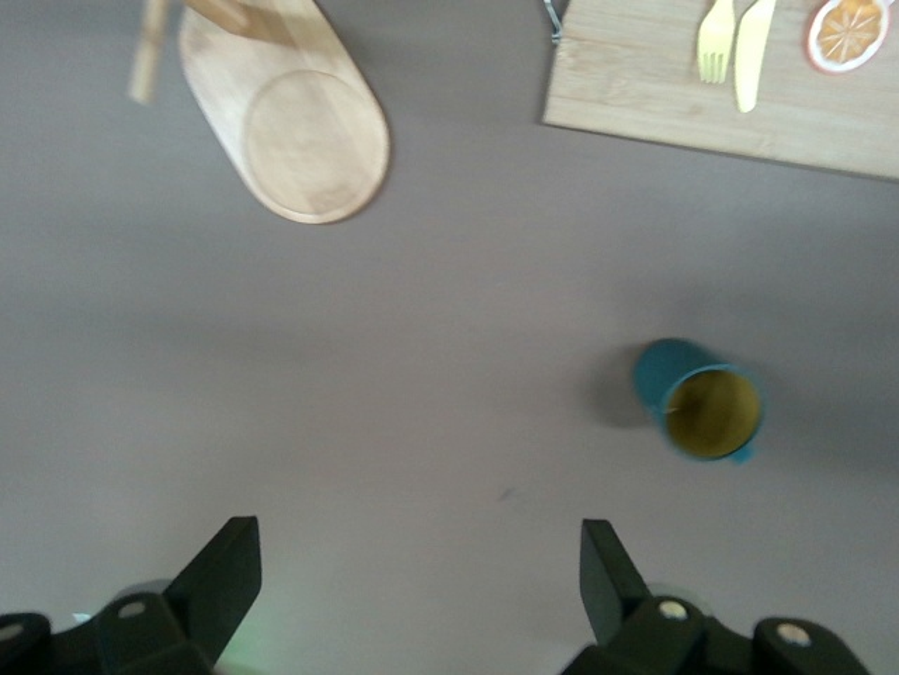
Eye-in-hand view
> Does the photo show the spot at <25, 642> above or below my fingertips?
below
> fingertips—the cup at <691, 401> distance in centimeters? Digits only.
42.6
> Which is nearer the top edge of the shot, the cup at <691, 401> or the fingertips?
the cup at <691, 401>
